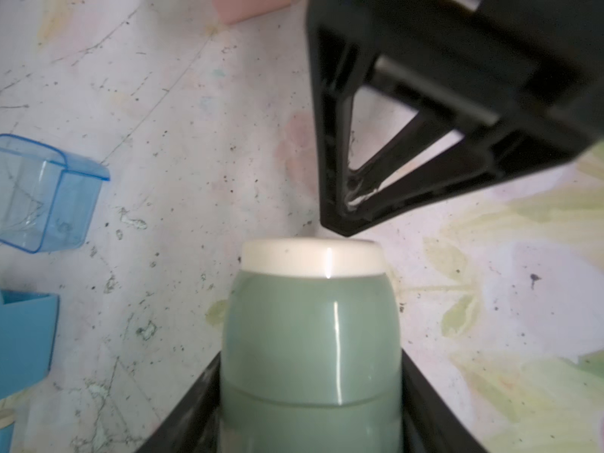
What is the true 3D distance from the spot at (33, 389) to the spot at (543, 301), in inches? Measured point to point, the spot at (33, 389) and the spot at (543, 301) are 12.3 inches apart.
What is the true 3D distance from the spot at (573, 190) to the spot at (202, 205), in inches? Measured point to point, the spot at (573, 190) and the spot at (202, 205) are 8.6 inches apart.
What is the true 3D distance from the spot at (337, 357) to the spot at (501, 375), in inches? Measured point to point, the spot at (337, 357) and the spot at (501, 375) are 5.2 inches apart.
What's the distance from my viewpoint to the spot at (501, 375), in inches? The spot at (501, 375) sits 5.3 inches from the camera.
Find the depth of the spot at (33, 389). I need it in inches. Relative to the camera, the spot at (33, 389) sits at a depth of 6.7 inches.
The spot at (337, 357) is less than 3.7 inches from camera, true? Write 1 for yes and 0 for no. 1
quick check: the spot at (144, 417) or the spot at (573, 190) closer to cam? Measured from the camera, the closer of the spot at (144, 417) and the spot at (573, 190) is the spot at (573, 190).
